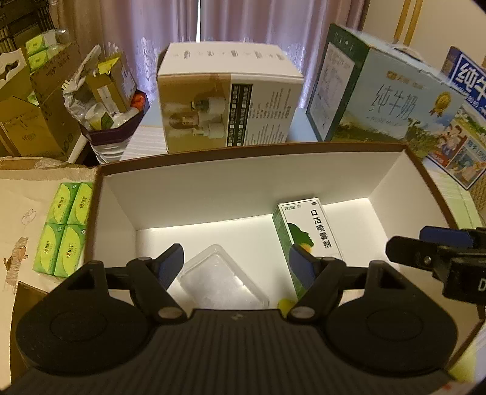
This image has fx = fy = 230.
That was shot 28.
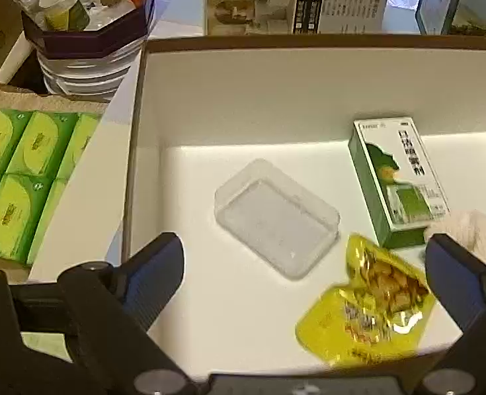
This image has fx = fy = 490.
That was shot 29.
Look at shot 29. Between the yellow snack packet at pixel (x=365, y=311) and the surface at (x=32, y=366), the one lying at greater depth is the yellow snack packet at pixel (x=365, y=311).
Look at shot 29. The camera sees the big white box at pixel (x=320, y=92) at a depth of 395 mm.
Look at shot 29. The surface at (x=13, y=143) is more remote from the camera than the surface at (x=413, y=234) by 319 mm.
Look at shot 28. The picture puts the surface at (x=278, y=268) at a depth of 246 mm.
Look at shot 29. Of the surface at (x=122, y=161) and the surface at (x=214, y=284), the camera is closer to the surface at (x=214, y=284).
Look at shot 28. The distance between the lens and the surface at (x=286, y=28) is 949 mm.
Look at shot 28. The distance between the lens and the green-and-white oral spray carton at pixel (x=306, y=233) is 240 mm.
